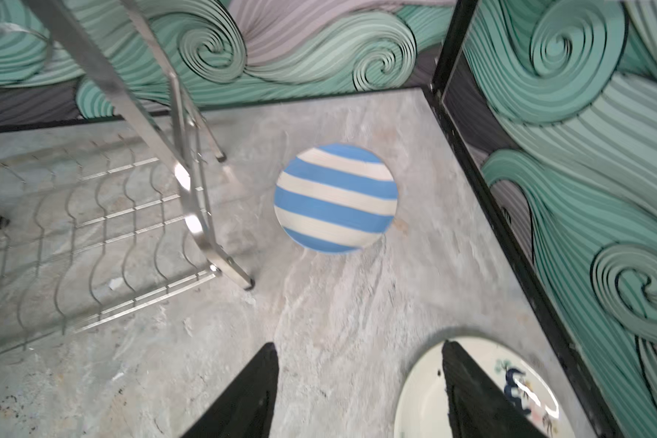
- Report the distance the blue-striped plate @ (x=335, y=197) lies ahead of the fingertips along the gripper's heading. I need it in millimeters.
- 319 millimetres or so.
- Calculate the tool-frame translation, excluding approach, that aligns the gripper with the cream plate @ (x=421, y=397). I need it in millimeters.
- The sideways and vertical offset from the gripper's axis to the cream plate @ (x=421, y=397) is 75 millimetres right and 228 millimetres down.
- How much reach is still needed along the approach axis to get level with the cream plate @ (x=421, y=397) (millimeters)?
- Around 109 millimetres forward.
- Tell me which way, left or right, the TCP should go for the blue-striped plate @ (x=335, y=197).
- Looks like left.
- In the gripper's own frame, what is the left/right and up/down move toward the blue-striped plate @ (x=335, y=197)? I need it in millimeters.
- It's 34 millimetres left and 79 millimetres down in the gripper's frame.
